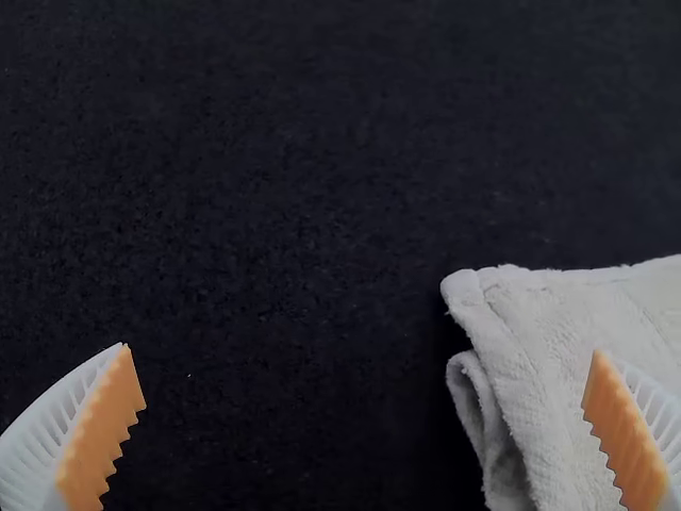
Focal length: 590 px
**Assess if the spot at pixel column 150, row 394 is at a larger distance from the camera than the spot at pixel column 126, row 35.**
No.

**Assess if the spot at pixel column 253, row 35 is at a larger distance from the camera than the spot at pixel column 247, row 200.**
Yes.

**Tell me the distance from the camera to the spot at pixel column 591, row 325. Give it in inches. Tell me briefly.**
About 8.2 inches.

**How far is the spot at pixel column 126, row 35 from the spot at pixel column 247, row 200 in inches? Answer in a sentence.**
They're about 4.5 inches apart.

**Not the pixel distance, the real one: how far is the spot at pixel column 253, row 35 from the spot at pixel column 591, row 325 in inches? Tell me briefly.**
7.6 inches or so.

